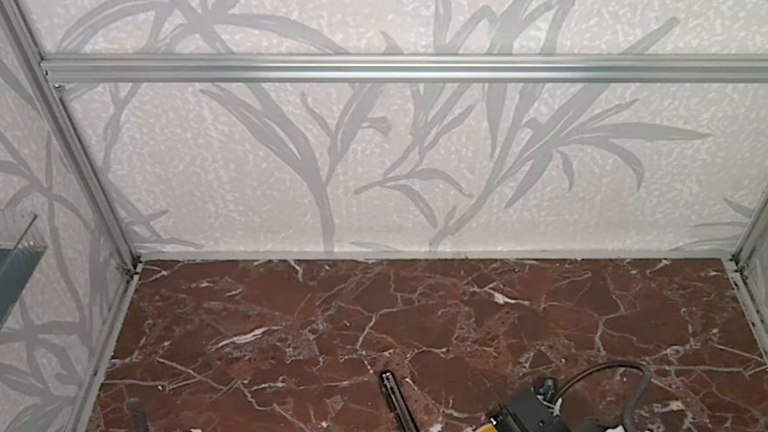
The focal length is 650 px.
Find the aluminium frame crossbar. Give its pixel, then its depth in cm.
(54, 68), 95.1 cm
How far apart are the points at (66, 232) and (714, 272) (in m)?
1.164
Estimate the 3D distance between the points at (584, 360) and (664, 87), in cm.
45.4
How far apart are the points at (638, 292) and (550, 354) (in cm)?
23.0
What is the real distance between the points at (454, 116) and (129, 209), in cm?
61.0
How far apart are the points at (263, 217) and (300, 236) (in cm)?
7.7
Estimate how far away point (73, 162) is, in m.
1.062
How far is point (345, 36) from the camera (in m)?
0.950
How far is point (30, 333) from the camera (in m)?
0.983
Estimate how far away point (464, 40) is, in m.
0.955
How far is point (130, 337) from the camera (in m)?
1.119
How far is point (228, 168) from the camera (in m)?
1.128
